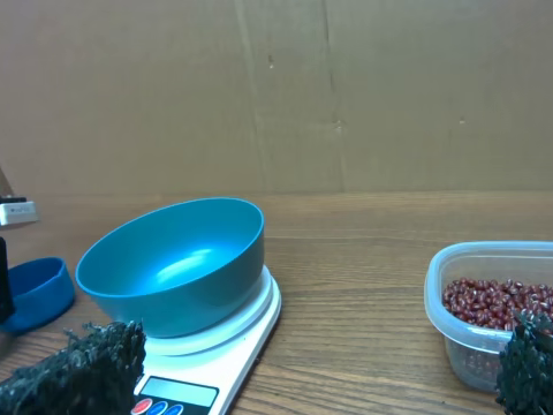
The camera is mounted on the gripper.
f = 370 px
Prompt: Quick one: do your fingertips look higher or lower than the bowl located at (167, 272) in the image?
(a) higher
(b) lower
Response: (b)

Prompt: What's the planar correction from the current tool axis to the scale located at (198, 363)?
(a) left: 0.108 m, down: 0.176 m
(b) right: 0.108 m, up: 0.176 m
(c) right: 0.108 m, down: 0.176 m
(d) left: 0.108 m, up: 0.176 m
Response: (a)

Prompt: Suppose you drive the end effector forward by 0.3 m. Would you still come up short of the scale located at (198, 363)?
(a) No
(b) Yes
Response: (a)

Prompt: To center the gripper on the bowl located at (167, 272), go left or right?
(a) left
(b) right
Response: (a)

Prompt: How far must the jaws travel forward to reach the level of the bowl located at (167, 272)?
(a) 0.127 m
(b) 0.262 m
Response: (b)

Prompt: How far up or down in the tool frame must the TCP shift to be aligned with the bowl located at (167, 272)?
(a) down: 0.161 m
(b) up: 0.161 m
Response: (a)

